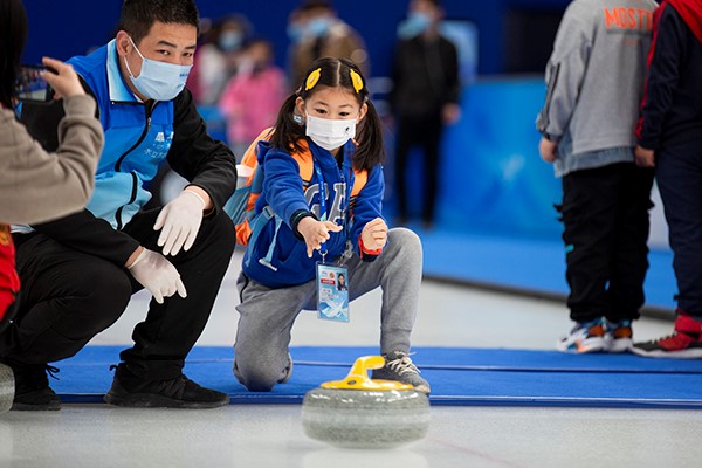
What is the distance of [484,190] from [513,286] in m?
6.06

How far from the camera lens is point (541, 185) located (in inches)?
597

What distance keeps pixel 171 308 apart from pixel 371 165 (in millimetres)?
898

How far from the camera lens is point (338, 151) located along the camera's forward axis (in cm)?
572

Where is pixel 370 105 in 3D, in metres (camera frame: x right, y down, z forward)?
(0.06, -0.37, 5.76)

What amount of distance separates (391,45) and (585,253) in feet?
58.4

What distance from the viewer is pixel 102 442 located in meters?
4.39

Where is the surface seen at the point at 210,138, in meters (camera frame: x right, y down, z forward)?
(-0.39, -0.26, 5.49)

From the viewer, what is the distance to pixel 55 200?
3.83m

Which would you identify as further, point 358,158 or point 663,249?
point 663,249

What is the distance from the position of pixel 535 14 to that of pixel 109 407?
20952 millimetres

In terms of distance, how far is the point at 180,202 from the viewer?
4.81 meters

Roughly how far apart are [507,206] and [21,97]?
1221 centimetres

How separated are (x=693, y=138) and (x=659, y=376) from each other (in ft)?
3.48

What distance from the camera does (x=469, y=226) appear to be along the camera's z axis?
17414mm

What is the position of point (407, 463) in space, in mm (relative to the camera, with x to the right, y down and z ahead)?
(117, 473, 4120)

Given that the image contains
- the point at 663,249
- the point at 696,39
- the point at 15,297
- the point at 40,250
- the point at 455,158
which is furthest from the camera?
the point at 455,158

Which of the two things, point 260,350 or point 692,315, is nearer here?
point 260,350

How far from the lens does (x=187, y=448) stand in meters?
4.32

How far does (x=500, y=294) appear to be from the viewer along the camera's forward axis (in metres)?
10.9

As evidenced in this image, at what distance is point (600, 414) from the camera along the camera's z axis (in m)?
5.33

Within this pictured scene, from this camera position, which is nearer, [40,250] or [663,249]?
[40,250]

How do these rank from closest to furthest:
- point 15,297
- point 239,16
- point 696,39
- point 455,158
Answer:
1. point 15,297
2. point 696,39
3. point 455,158
4. point 239,16
